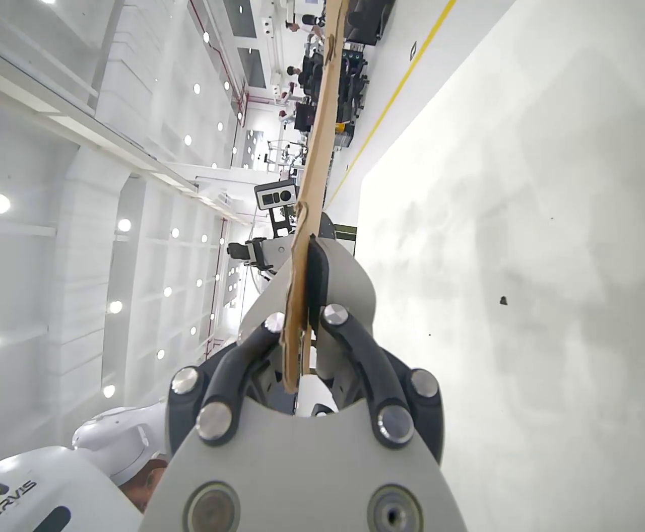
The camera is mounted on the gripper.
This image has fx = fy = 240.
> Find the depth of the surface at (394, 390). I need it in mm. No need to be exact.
64
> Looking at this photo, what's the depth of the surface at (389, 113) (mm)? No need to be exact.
2060
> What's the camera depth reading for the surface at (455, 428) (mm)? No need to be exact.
238
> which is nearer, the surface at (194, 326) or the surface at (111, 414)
surface at (111, 414)
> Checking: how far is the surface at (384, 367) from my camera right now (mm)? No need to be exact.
70
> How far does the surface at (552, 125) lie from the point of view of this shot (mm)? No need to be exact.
167
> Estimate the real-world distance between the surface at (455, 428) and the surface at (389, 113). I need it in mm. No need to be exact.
2357
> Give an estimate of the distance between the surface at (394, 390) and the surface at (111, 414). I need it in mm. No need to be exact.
632
